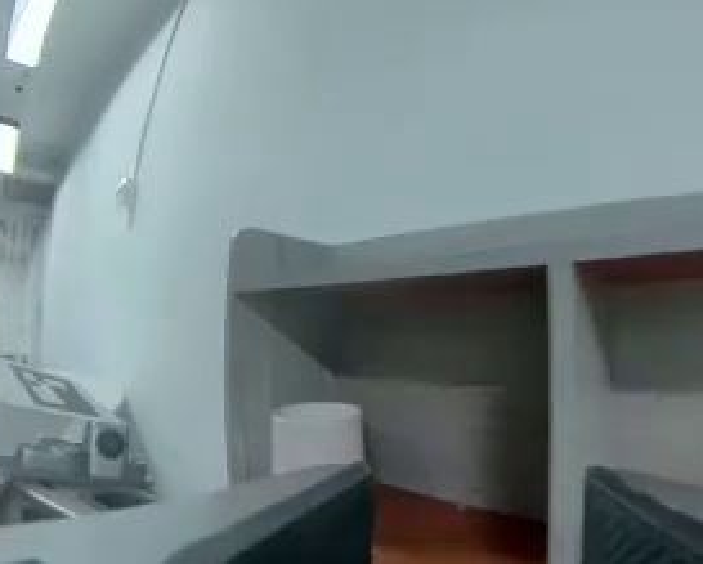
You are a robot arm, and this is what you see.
1. I want to know how far pixel 366,65 is from the camera. Round it.
51 centimetres
2. What is the distance between the camera and pixel 410,495? Round it.
38 centimetres
3. Give the depth of pixel 511,539 relative to the camera. Round it.
27 centimetres
4. closest to cam between pixel 619,217 and pixel 168,94?
Pixel 619,217
5. Depth to pixel 634,63, please. Round it.
25 centimetres
6. What is the depth value of pixel 518,441? Round it.
30 centimetres
